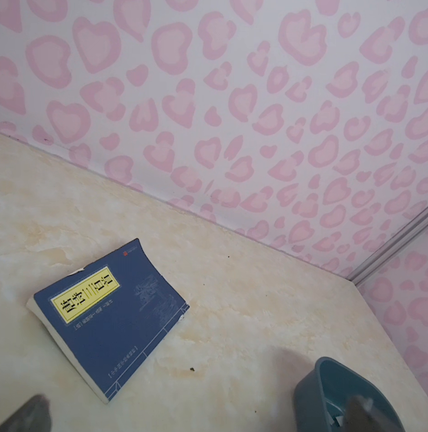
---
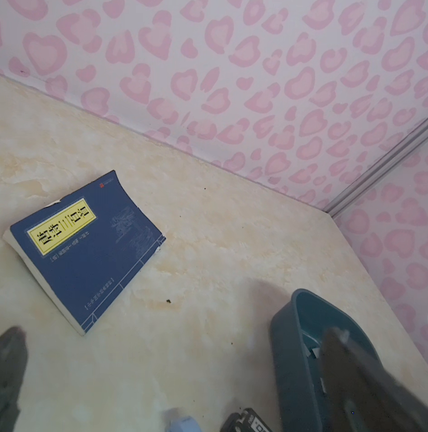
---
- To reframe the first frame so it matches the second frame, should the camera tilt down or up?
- Down
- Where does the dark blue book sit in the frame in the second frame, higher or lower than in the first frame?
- Higher
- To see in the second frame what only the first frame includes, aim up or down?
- Up
